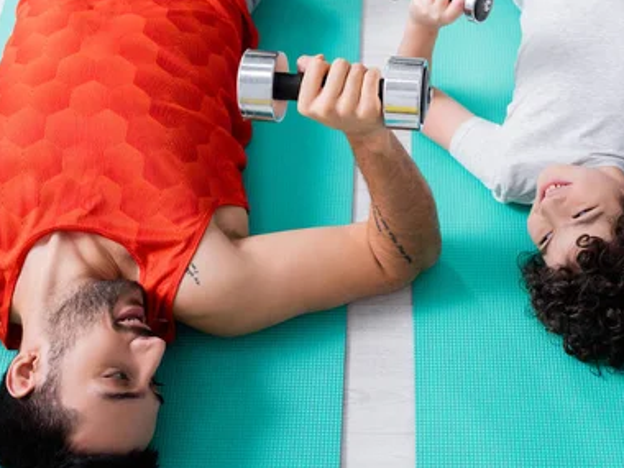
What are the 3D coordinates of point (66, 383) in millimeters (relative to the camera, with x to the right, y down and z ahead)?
(-353, 215, 1266)

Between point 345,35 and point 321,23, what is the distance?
7 cm

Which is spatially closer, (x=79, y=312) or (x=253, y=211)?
(x=79, y=312)

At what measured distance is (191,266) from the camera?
140 cm

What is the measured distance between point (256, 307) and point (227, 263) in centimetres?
10

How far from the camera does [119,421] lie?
1.28 metres

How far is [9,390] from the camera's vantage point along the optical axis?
4.25ft

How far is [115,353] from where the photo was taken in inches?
51.1

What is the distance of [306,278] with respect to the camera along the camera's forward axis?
57.0 inches

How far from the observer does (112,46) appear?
1.50 meters

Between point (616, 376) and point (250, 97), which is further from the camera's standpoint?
point (616, 376)

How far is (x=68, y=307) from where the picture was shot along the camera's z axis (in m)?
1.34

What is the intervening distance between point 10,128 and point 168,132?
0.83 ft

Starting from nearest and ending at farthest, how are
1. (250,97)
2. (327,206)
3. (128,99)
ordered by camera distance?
(250,97) < (128,99) < (327,206)

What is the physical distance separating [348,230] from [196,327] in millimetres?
329

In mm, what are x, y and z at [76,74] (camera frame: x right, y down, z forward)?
(-395, -269, 1473)

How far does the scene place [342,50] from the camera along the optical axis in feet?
6.22

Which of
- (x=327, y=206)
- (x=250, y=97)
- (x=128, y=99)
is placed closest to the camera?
(x=250, y=97)

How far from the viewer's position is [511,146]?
1547 mm

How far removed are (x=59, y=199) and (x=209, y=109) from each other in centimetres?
30

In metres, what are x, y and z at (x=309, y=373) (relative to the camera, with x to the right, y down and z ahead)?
(0.00, 0.26, 1.57)

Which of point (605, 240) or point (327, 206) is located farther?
point (327, 206)

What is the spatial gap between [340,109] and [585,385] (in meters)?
0.73
